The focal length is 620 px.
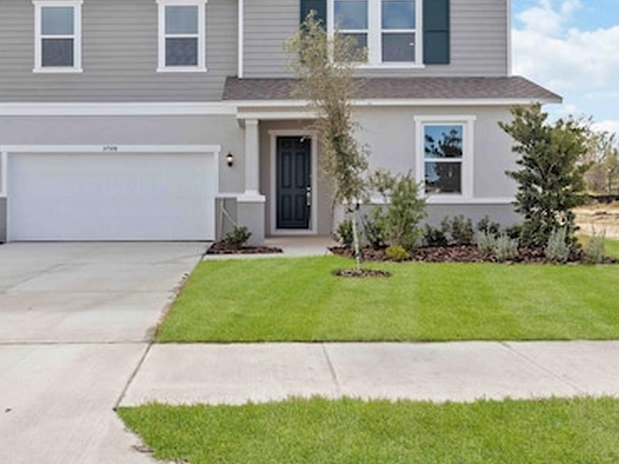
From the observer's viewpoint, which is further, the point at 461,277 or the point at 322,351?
the point at 461,277

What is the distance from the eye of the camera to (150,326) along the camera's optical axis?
22.6ft

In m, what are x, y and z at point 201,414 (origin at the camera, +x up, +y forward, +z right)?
(-1.25, 4.31, -0.75)

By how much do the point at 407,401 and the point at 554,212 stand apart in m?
8.36

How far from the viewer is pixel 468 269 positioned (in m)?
10.2

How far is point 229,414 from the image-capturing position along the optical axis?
432cm

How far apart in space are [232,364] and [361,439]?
189 centimetres

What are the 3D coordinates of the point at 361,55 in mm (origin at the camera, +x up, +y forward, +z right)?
(3374, 11779, 980)

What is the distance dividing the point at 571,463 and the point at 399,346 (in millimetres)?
2639

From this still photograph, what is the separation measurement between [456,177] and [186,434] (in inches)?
434

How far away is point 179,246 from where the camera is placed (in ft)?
46.3

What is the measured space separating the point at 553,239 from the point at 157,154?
29.0 feet

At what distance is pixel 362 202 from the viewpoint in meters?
12.3

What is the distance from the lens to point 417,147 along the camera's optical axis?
13768 millimetres

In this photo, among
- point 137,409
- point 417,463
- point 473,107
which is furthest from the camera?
point 473,107

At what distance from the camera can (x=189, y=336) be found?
640 cm

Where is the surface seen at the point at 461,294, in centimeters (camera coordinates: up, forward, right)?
(-81, 848, 197)

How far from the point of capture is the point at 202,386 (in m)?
4.94

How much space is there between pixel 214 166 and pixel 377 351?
378 inches

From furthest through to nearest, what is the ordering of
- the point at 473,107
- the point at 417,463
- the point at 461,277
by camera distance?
the point at 473,107 > the point at 461,277 > the point at 417,463

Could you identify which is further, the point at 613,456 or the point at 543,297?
the point at 543,297

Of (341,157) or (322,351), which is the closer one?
(322,351)

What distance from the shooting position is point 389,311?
759 centimetres
